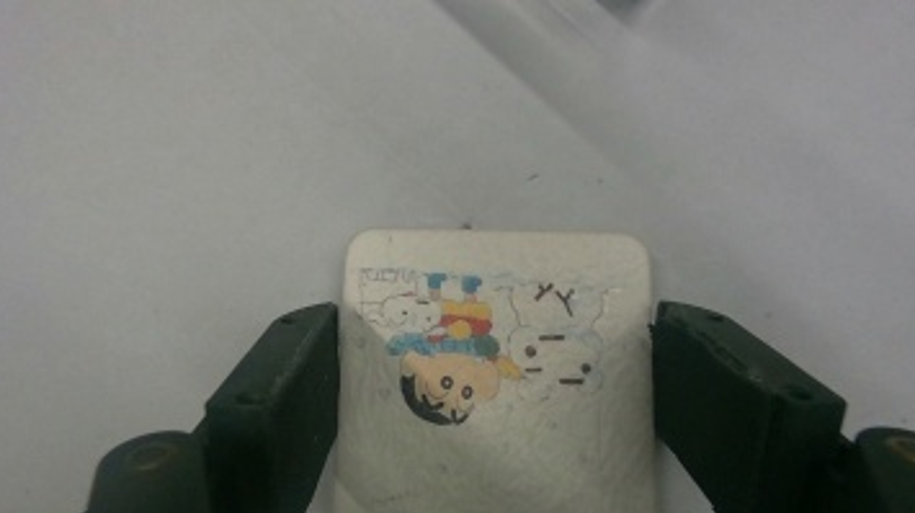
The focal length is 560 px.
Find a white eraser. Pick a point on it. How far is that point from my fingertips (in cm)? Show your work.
Where the fingertips would meet: at (491, 340), depth ≈ 11.2 cm
White eraser: at (496, 398), depth ≈ 9.0 cm
Ahead = object depth - fingertip depth = 9.0 - 11.2 = -2.2 cm
Right of the fingertips ≈ -0.1 cm
Down from the fingertips ≈ 0.8 cm
Straight-line distance = sqrt(ahead^2 + right^2 + down^2) = sqrt((-2.2)^2 + (-0.1)^2 + 0.8^2) = 2.3 cm
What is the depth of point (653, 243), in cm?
11.5
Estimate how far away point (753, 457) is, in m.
0.068
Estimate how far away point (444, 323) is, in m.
0.096
